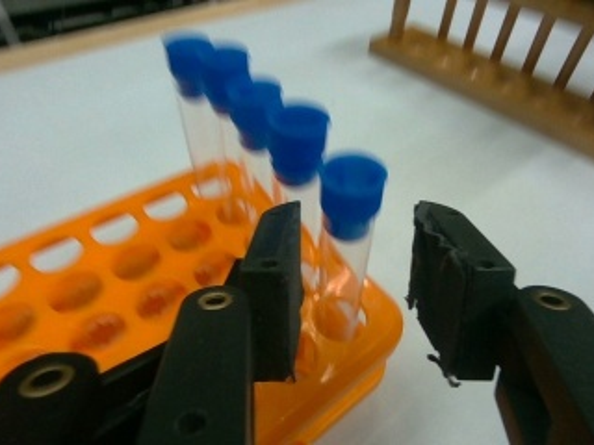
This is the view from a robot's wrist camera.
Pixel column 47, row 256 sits 22cm from the camera.
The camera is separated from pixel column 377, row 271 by 21cm.
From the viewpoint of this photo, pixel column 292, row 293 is 8cm away.
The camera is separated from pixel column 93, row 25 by 191cm.
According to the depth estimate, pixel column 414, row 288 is 10cm from the camera.
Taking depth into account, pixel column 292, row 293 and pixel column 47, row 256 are 19cm apart.
